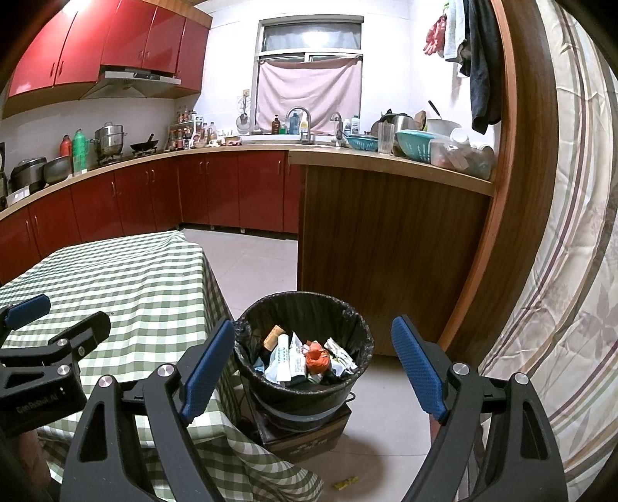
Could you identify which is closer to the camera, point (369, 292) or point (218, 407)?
point (218, 407)

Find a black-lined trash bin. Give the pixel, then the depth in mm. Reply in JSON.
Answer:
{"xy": [254, 340], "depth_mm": 383}

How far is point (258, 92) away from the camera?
1957 mm

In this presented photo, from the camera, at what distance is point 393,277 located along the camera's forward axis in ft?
2.285

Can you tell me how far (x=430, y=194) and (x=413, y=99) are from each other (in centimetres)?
162.2

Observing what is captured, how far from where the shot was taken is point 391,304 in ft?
2.436

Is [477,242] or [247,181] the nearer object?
[477,242]

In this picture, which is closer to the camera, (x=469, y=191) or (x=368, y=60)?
(x=469, y=191)

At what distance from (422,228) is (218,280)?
1.220m

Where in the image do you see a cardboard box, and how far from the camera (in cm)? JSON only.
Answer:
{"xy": [310, 436], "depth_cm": 41.2}

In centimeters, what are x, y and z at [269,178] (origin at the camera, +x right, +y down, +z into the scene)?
(-33.6, -62.8, 172.8)

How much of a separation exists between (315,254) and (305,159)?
11.10 inches

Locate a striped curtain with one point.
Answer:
[559,290]

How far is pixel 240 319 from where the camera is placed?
0.366 m

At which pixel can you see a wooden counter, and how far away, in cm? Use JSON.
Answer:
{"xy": [390, 239], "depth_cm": 64.5}

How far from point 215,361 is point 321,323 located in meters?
0.379

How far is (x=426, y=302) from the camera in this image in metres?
0.711

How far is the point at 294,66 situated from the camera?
1.788 m

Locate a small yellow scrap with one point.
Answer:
(345, 482)

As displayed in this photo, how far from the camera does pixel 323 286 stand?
76.4 centimetres

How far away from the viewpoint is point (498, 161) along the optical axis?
0.452 m

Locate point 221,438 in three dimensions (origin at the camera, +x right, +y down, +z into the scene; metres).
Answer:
(-0.086, 0.167, 0.164)
